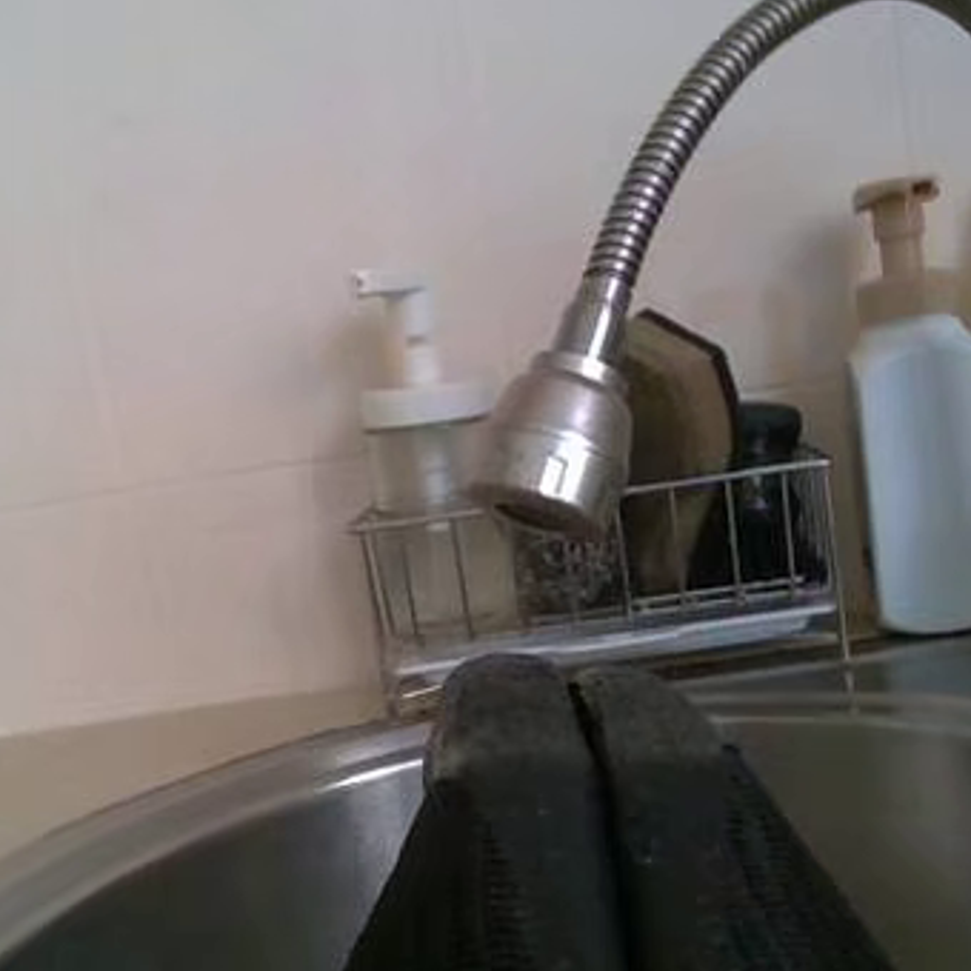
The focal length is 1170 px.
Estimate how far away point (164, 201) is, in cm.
52.9
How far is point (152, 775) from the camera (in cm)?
48.4
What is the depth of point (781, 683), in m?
0.471
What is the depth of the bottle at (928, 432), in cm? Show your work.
Physical size ≈ 18.5 cm
Edge pixels: (900, 178), (950, 632)
Size in pixels = √((950 − 900)² + (632 − 178)²) = 457 px
Depth = focal length × physical size ÷ size in pixels = 1170 × 18.5 ÷ 457 = 47.4 cm
